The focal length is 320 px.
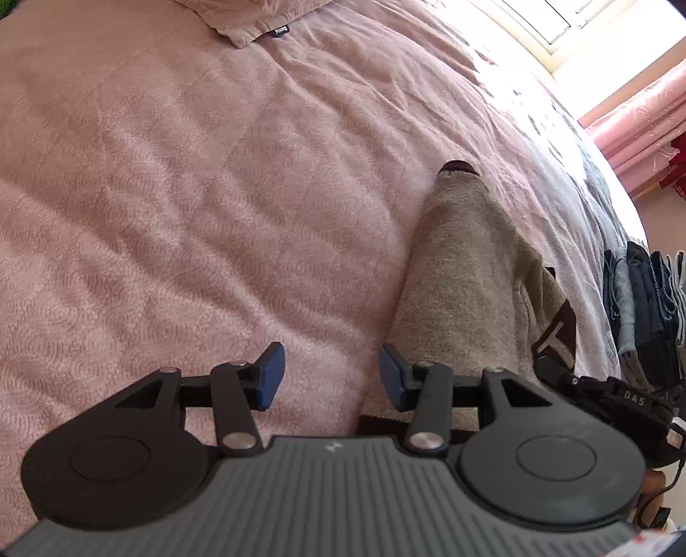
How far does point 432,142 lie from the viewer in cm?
32.1

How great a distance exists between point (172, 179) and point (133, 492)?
0.211 meters

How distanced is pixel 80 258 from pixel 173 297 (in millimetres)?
72

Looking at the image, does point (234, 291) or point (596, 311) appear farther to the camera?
point (596, 311)

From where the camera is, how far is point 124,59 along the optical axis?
0.199 m

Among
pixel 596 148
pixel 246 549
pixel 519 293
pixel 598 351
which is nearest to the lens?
pixel 246 549

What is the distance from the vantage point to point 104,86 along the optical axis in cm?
18.4

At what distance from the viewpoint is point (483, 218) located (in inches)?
10.50

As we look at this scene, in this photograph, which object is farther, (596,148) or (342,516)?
(596,148)

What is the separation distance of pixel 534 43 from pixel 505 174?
207.3cm

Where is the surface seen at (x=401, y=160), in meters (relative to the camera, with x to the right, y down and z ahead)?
(0.063, -0.114, 0.289)

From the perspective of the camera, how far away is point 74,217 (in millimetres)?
163

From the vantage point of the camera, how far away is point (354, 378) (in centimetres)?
20.2

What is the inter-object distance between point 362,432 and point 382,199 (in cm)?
18.4

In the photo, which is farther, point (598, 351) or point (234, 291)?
point (598, 351)

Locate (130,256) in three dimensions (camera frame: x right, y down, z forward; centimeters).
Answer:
(-12.8, -1.4, 17.2)

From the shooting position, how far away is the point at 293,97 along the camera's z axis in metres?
0.277

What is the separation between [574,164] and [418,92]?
55.6cm

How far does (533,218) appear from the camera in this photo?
0.397 meters

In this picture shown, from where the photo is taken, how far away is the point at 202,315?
0.582 feet

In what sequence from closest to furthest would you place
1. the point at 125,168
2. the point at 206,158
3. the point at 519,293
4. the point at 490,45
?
1. the point at 125,168
2. the point at 206,158
3. the point at 519,293
4. the point at 490,45

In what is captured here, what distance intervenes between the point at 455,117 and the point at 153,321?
0.442 metres

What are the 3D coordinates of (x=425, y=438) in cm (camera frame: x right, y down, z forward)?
(2.0, 3.5, 6.3)
